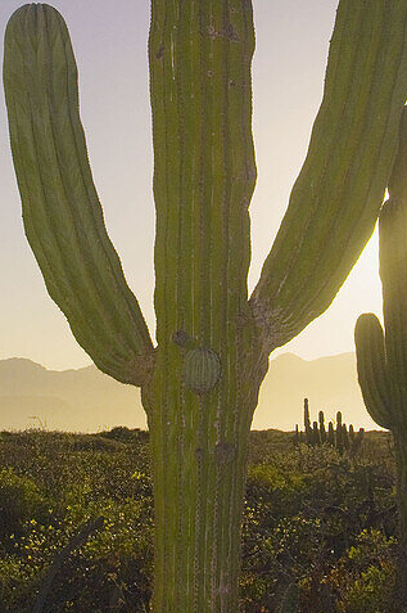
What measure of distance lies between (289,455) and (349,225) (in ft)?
46.3

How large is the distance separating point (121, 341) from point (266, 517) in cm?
626

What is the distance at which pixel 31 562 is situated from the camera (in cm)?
838

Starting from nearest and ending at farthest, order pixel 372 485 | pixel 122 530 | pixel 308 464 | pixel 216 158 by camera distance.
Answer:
1. pixel 216 158
2. pixel 122 530
3. pixel 372 485
4. pixel 308 464

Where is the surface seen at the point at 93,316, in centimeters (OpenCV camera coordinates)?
(-61, 5, 532)

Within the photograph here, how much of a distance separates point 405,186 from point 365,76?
363cm

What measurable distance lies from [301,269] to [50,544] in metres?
4.80

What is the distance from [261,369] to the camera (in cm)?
533

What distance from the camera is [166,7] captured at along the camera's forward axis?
5.02 m

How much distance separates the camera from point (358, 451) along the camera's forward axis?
20.7 metres

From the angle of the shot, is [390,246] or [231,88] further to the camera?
[390,246]

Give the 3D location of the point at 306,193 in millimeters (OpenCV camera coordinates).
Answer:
(573, -631, 5278)

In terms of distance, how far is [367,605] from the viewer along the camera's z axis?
7.78 metres

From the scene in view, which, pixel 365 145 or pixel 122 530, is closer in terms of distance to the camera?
pixel 365 145

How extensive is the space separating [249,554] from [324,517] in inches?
84.5

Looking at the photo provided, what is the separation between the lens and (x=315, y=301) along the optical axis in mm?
5269

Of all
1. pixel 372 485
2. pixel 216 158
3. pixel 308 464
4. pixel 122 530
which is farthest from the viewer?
pixel 308 464

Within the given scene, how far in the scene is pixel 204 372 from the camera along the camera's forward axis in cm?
501

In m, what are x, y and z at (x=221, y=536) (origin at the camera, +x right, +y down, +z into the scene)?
(0.09, 1.15, 5.11)

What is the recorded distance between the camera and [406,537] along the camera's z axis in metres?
8.90

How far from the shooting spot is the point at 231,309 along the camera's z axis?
5.11 meters

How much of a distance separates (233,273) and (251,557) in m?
4.67

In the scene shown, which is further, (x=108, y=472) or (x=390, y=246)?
(x=108, y=472)
